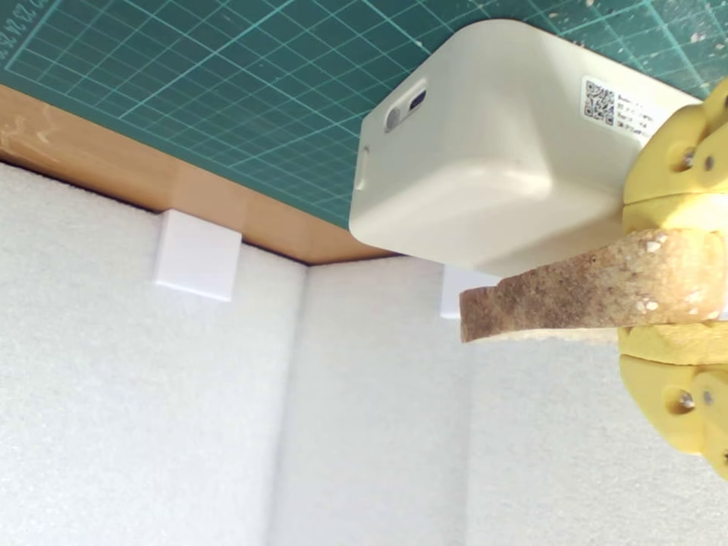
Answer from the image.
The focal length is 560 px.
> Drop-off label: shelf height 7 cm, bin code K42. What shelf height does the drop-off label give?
The label gives a shelf height of 7 cm.
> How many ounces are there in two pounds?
There are 32 ounces in two pounds.
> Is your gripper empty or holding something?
Holding something
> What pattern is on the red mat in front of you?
The mat is green rather than red, and it has a grid of lines.
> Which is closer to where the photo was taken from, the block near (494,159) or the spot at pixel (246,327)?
The block near (494,159), by the look of it.
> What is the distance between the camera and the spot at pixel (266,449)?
55.2 cm or so.
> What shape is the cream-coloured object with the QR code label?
It is a box shape with rounded corners and edges.
